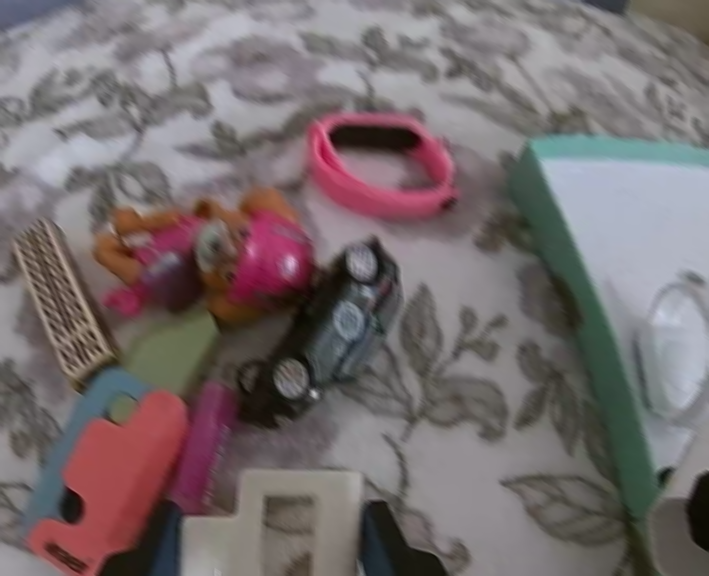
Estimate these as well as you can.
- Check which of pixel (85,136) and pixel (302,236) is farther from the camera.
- Pixel (85,136).
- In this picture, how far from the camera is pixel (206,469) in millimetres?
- About 129 millimeters.
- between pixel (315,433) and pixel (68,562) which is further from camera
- Pixel (315,433).
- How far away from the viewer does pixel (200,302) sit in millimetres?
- About 165 millimeters.
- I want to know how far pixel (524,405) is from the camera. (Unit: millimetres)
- About 165 millimeters.
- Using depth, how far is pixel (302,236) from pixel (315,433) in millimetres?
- About 67 millimeters.
